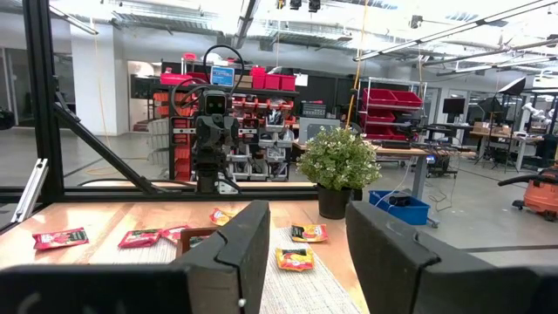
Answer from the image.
point <247, 174> further from lens than point <423, 200>
Reply YES or NO.
=> NO
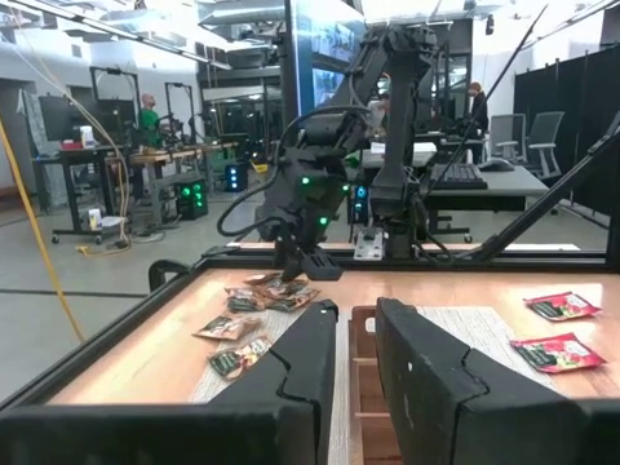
point <437, 198> further from lens than point <12, 67>
Reply YES or NO.
=> NO
